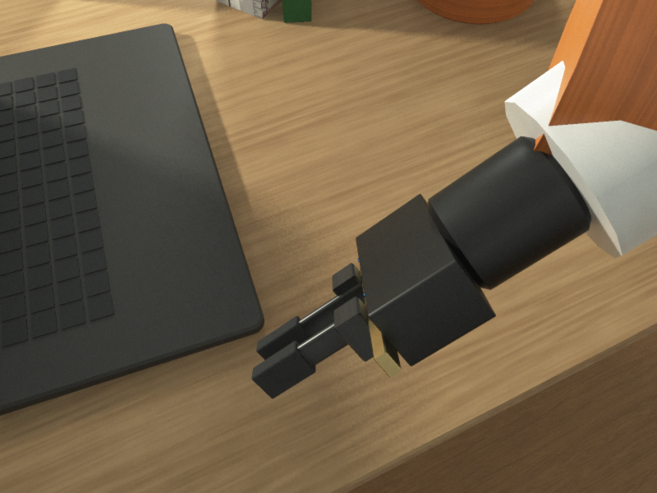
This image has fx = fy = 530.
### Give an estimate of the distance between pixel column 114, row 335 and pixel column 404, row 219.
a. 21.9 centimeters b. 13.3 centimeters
a. 21.9 centimeters

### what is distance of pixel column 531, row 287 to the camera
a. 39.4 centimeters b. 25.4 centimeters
a. 39.4 centimeters

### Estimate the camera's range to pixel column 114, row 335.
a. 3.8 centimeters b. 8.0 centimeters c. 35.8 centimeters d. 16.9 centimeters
c. 35.8 centimeters

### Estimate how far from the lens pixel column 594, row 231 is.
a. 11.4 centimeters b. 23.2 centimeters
b. 23.2 centimeters

